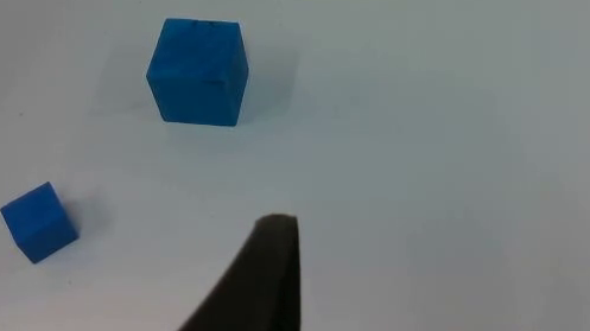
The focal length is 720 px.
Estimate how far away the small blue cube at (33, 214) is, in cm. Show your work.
Real size ≈ 3.7 cm
Endpoints: (22, 195), (55, 251)
Apparent size = √((55 − 22)² + (251 − 195)²) = 65 px
Depth = focal length × real size / apparent size = 720 × 3.7 / 65 = 41.0 cm
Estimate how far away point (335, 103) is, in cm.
48.0
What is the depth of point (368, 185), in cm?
43.9
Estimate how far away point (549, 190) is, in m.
0.432
